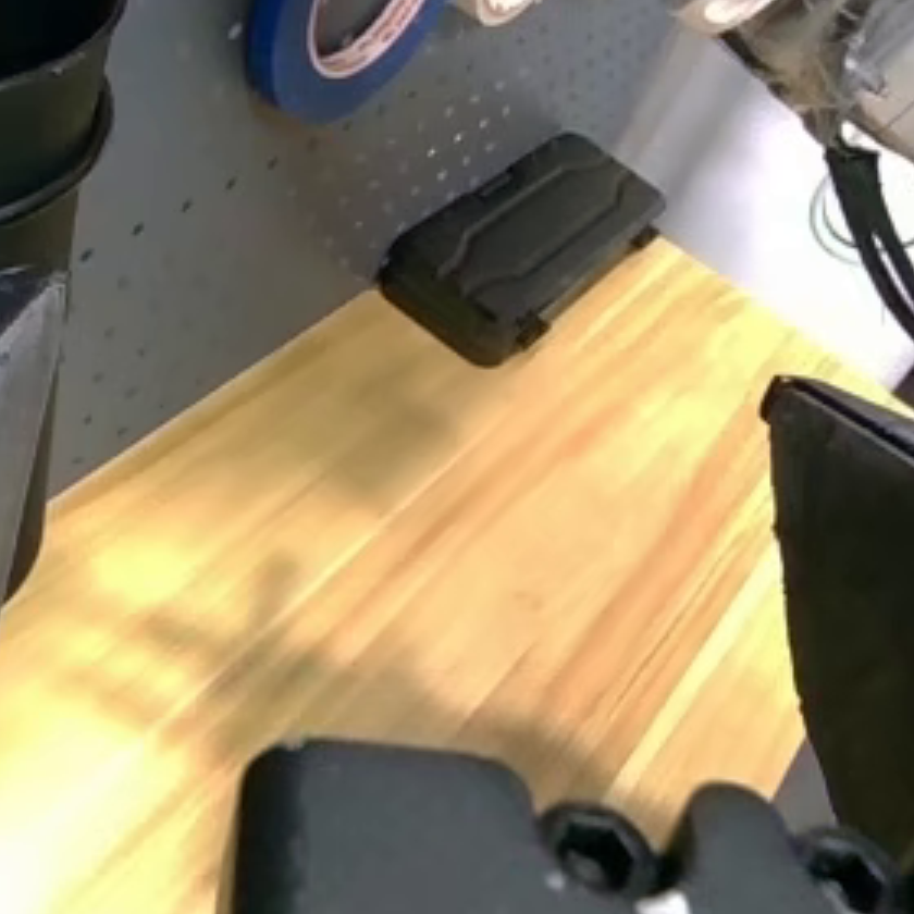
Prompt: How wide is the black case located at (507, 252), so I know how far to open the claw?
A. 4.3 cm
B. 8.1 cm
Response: B.

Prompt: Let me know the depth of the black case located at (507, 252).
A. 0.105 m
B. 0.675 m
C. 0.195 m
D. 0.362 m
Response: B.

